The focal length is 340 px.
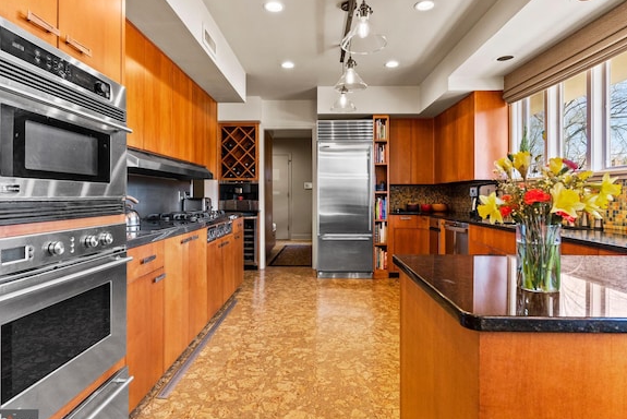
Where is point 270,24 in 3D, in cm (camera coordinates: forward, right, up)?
(303, -38, 166)

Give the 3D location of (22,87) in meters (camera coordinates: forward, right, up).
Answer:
(0.92, -0.79, 0.33)

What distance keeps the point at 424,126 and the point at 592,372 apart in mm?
4787

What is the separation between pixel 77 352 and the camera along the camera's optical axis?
1185mm

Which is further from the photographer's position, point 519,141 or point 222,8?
point 519,141

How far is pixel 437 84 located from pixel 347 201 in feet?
6.06

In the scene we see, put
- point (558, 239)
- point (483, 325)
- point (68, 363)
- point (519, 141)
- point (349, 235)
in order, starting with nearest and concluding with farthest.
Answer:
point (483, 325) < point (558, 239) < point (68, 363) < point (519, 141) < point (349, 235)

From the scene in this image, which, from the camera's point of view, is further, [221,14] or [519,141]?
[519,141]

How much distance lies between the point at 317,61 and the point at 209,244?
238 cm

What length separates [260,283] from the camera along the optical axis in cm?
445

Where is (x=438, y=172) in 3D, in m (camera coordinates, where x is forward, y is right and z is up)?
(4.95, 1.81, 0.53)

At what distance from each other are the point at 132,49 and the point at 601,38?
3316 millimetres

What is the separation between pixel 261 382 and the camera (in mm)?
2109

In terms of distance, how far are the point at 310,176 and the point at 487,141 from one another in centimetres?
514

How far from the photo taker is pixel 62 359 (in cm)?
111

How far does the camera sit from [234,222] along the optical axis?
370 cm

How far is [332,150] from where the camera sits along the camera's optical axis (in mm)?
4752

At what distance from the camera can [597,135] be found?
2.71 metres

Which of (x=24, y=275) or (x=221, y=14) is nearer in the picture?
(x=24, y=275)

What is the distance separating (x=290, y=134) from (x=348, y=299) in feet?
14.8

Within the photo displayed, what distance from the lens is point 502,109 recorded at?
3.81 metres

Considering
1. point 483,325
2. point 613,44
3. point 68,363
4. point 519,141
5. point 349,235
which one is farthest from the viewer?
point 349,235

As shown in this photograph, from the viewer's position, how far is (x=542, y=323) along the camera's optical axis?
0.72m
